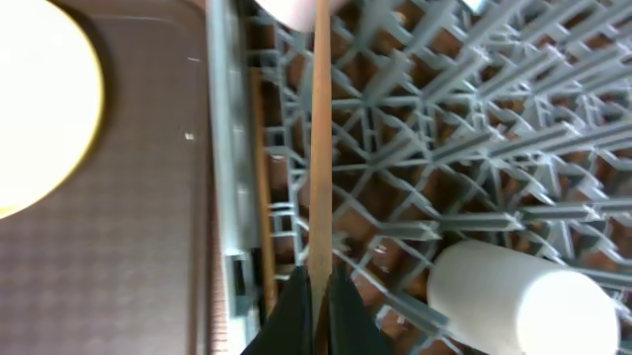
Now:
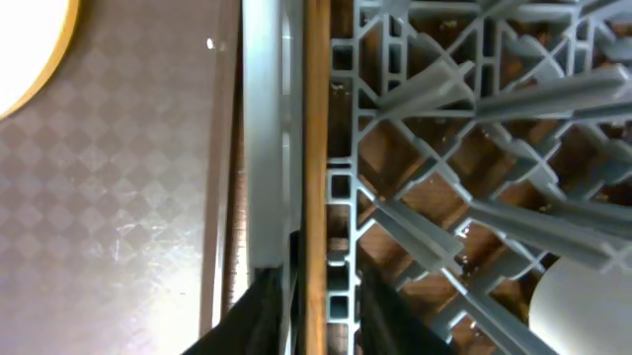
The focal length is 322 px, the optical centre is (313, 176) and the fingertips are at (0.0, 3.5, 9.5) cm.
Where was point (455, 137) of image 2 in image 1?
[359, 181]
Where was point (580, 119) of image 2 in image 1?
[436, 162]
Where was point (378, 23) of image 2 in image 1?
[299, 116]
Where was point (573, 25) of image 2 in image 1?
[418, 107]
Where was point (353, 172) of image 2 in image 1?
[293, 212]
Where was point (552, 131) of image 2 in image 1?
[421, 172]
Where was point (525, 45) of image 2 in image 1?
[391, 120]
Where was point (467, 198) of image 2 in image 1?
[375, 222]
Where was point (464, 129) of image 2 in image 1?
[364, 176]
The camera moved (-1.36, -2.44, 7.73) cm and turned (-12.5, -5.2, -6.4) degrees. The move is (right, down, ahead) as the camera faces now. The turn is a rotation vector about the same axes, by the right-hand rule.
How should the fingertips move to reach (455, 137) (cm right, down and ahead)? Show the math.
Match in image 1: (359, 181)
Lens distortion: small
Without the rotation = (359, 181) rotated by (12.5, 5.2, 6.4) degrees = (394, 116)
Shift in x = 394 - 455 = -61 px
Pixels from centre = 394 - 313 = 81 px
Depth = (focal length * move right - pixels from centre * move ahead) / shift = (322 * (-1.36) - 81 * 7.73) / (-61) = (-437.92 - 626.13) / (-61) = -1064.05 / (-61) = 17.4 cm
Right of the camera = (x - centre x) * depth / focal length = (455 - 313) * 17.4 / 322 = 7.7 cm
Down from the camera = (y - centre y) * depth / focal length = (137 - 176) * 17.4 / 322 = -2.1 cm
Offset = (right, down, depth) - fingertips = (7.7, -2.1, 17.4) - (0.0, 3.5, 9.5) = (7.7, -5.6, 7.9) cm
If I closed now, would that point be between the fingertips? no
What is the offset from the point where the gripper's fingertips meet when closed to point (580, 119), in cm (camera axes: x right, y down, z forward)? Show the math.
Match in image 1: (436, 162)
Lens distortion: small
Without the rotation = (436, 162) rotated by (12.5, 5.2, 6.4) degrees = (480, 105)
Shift in x = 480 - 580 = -100 px
Pixels from centre = 480 - 313 = 167 px
Depth = (focal length * move right - pixels from centre * move ahead) / shift = (322 * (-1.36) - 167 * 7.73) / (-100) = (-437.92 - 1290.91) / (-100) = -1728.83 / (-100) = 17.3 cm
Right of the camera ~ 14.6 cm
Down from the camera ~ -3.1 cm
Offset = (right, down, depth) - fingertips = (14.6, -3.1, 17.3) - (0.0, 3.5, 9.5) = (14.6, -6.6, 7.8) cm
If I closed now, would that point be between the fingertips? no
